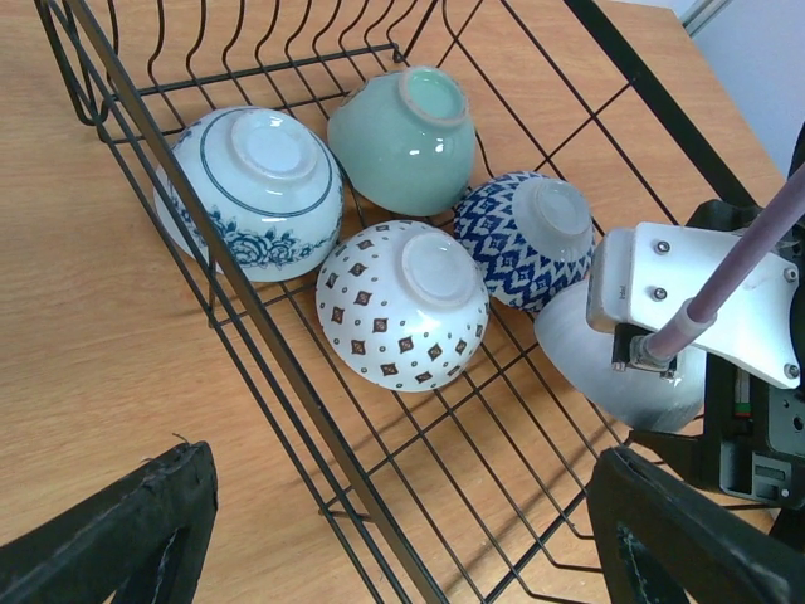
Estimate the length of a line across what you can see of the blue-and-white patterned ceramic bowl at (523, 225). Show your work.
Physical span: about 9.3 cm
Edges: (496, 178), (563, 289)
Apparent span = sqrt((563 - 496)^2 + (289 - 178)^2) = 130 px
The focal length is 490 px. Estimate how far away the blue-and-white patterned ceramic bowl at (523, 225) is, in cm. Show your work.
Depth = focal length * physical span / apparent span = 490 * 9.3 / 130 = 35.1 cm
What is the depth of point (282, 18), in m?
0.421
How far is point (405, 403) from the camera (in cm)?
32.9
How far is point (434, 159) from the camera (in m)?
0.332
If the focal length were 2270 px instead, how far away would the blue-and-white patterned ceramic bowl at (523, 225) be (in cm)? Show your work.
Depth = focal length * physical span / apparent span = 2270 * 9.3 / 130 = 162.4 cm
